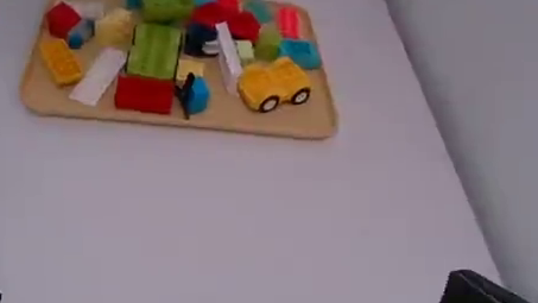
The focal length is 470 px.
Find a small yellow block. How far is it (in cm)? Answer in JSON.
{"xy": [57, 57], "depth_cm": 54.1}
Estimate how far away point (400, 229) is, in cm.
50.6
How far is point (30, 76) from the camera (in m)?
0.54
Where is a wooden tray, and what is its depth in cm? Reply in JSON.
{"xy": [310, 120], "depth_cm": 58.2}
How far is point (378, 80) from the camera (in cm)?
66.5
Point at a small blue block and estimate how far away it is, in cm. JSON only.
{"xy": [303, 51], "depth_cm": 63.7}
